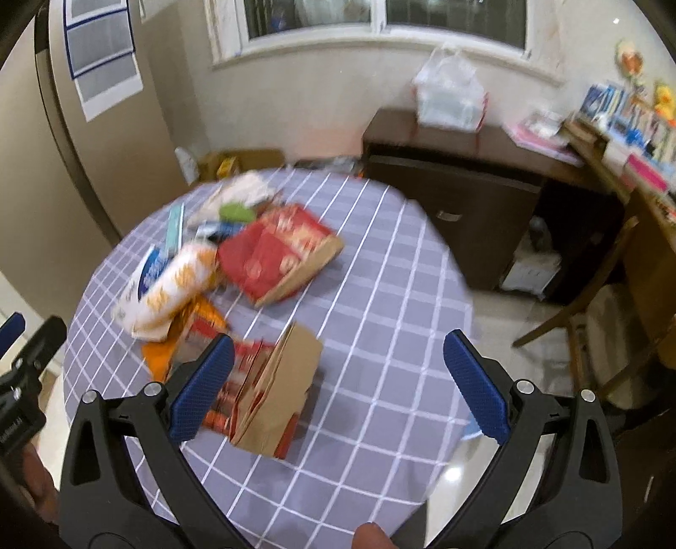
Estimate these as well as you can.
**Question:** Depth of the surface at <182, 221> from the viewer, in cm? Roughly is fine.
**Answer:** 38

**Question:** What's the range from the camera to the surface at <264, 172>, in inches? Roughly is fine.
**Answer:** 18

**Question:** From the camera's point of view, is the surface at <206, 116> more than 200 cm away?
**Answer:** No

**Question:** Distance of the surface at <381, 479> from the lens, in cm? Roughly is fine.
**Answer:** 14

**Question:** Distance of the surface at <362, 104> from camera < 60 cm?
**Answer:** No

